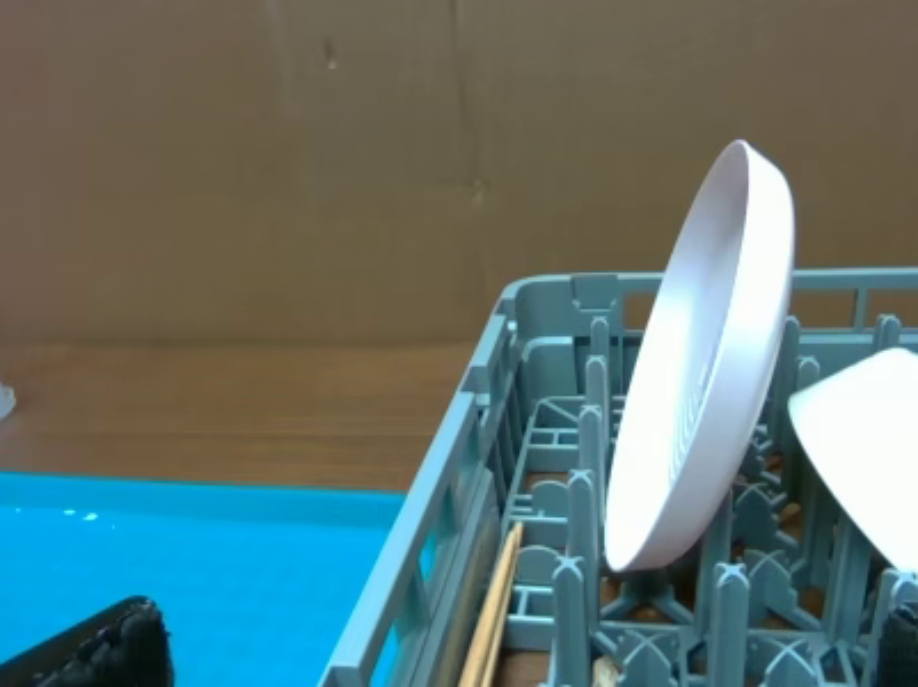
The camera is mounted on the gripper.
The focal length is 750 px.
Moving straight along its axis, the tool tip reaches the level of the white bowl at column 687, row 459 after 14 cm.
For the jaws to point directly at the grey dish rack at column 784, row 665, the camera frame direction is down.
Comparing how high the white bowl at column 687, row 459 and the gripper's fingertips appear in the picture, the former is higher.
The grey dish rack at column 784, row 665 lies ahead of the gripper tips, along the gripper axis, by 13 cm.
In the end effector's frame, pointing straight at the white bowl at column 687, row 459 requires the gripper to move down.
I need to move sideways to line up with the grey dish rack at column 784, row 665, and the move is 10 cm right.
